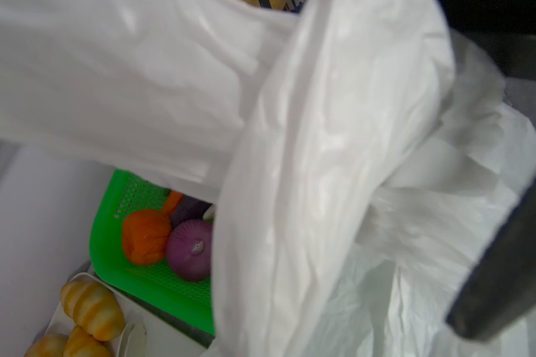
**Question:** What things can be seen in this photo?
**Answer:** There is crumpled white plastic, a green basket holding orange and purple vegetables, some golden bread rolls, and a dark gripper part at the right edge.

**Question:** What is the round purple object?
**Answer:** It looks like a purple onion.

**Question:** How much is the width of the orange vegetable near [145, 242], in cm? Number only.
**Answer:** 6.0

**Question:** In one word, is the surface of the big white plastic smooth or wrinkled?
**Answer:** Wrinkled

